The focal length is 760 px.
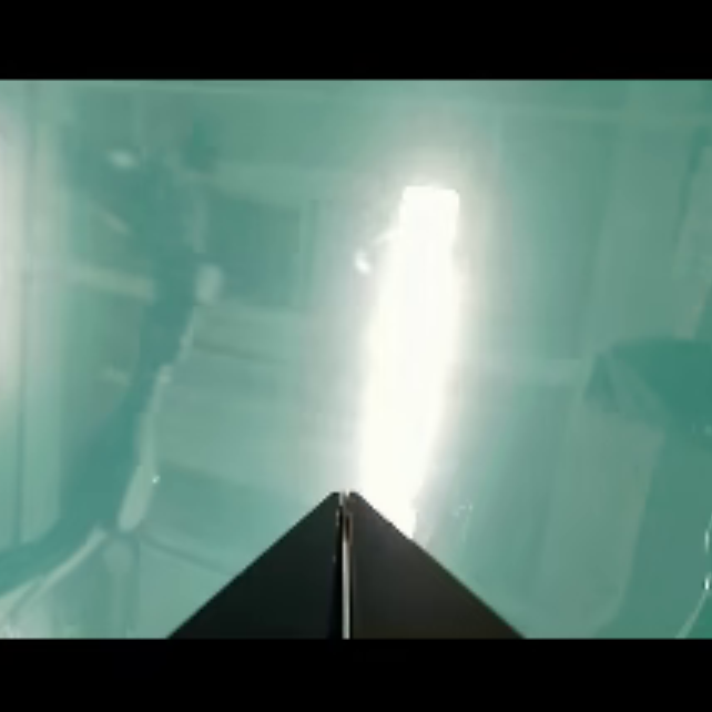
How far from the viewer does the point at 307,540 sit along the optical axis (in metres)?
0.136

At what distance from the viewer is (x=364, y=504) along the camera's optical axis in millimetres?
157

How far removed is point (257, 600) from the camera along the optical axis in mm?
112

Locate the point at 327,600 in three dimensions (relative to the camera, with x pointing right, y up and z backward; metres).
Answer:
(-0.005, -0.043, -0.131)

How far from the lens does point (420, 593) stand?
114 mm

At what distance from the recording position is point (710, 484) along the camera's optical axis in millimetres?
303

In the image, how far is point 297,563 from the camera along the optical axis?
125mm

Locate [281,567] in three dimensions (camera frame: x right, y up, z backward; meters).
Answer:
(-0.012, -0.035, -0.124)

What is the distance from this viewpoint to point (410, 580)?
11.9cm

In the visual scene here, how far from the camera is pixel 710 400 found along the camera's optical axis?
0.984ft

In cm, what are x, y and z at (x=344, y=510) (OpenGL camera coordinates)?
(-0.2, -3.1, -15.3)

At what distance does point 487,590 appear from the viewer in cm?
34.3
